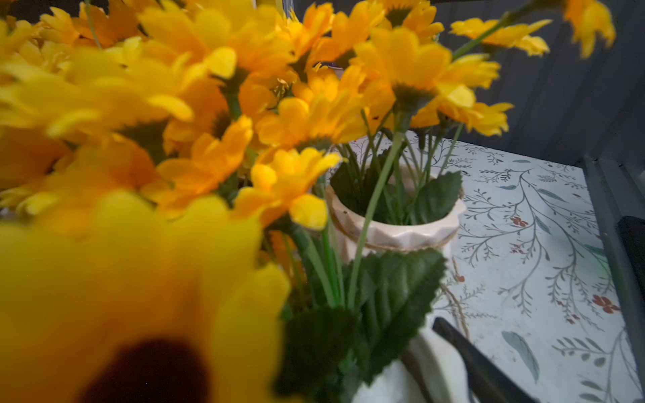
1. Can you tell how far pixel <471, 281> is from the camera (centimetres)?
Close to 18.8 cm.
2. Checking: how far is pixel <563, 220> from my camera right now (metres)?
About 0.253 m.
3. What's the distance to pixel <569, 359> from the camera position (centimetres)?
Somewhere near 14.2 cm.
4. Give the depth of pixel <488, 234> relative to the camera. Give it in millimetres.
234 mm or so.
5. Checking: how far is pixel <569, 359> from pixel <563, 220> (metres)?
I'd say 0.176 m.
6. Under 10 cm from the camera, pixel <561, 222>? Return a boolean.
false
